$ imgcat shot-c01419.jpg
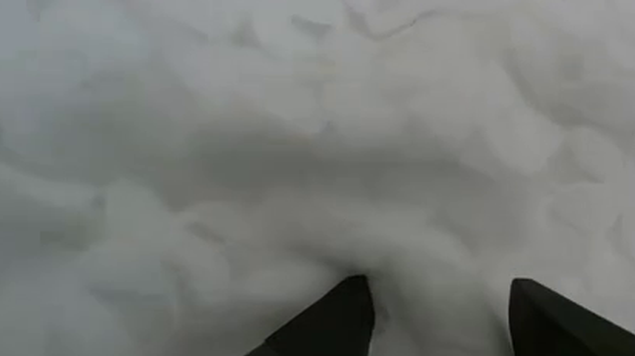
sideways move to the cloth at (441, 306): right 1 millimeter
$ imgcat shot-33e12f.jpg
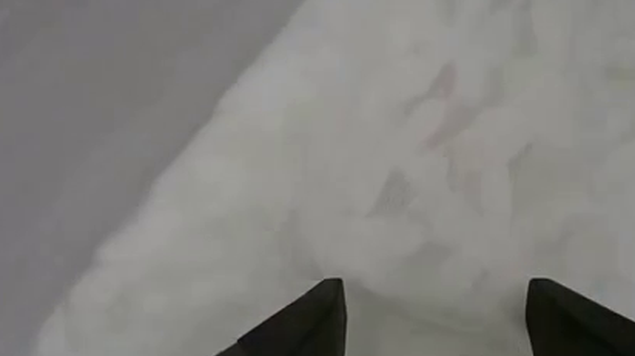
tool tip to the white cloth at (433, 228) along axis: 34 millimeters
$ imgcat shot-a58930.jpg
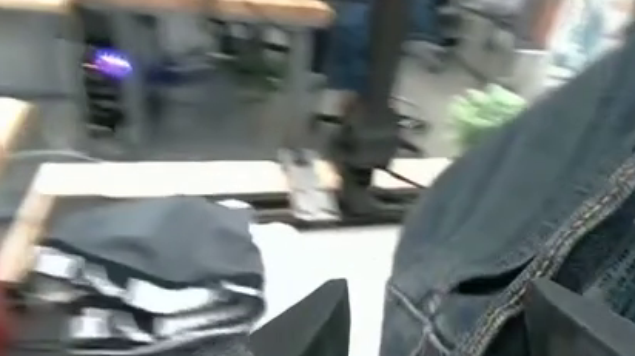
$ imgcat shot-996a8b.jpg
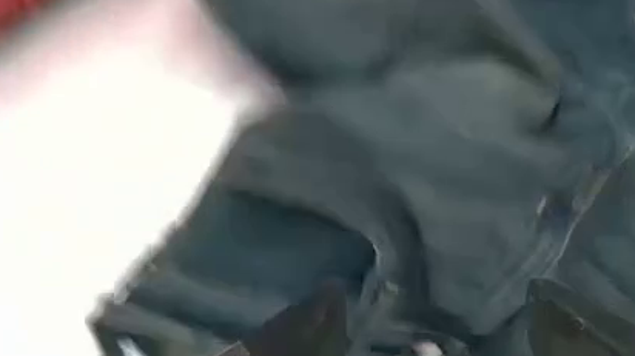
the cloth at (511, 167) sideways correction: right 70 millimeters
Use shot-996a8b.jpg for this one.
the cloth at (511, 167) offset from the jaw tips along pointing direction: 228 millimeters
